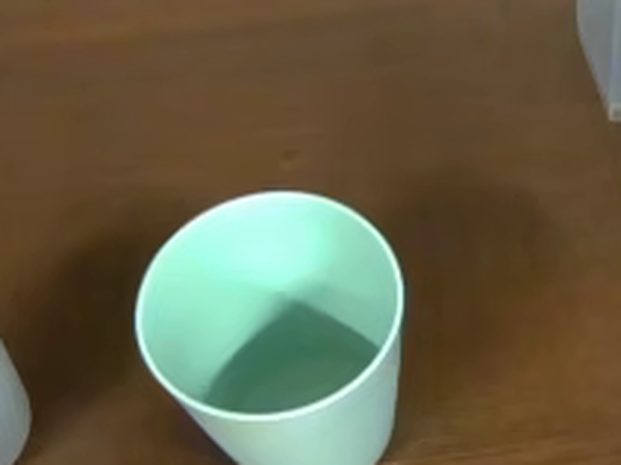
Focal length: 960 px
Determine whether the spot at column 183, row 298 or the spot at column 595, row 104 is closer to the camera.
the spot at column 183, row 298

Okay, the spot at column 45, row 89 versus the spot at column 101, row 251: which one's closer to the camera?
the spot at column 101, row 251

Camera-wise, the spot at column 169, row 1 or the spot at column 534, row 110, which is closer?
the spot at column 534, row 110

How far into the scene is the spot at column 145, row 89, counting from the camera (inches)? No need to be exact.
18 in

